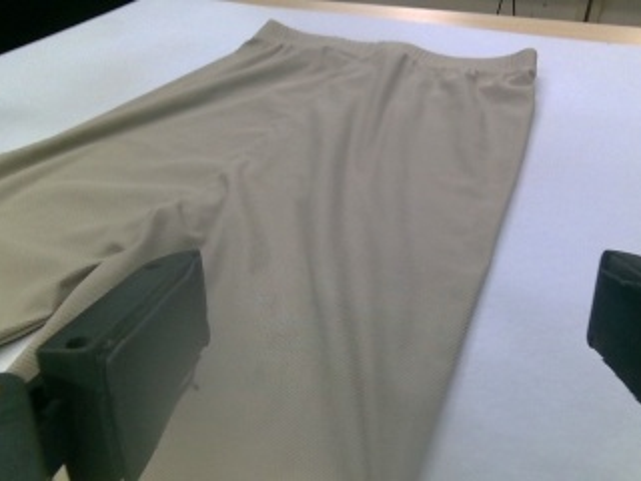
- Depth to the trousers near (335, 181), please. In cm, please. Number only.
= 26.0
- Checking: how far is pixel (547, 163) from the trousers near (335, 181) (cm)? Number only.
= 12.5
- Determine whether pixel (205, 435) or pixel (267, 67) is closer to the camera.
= pixel (205, 435)
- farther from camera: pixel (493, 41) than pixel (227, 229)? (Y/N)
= Y
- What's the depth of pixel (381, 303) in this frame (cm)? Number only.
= 19.1
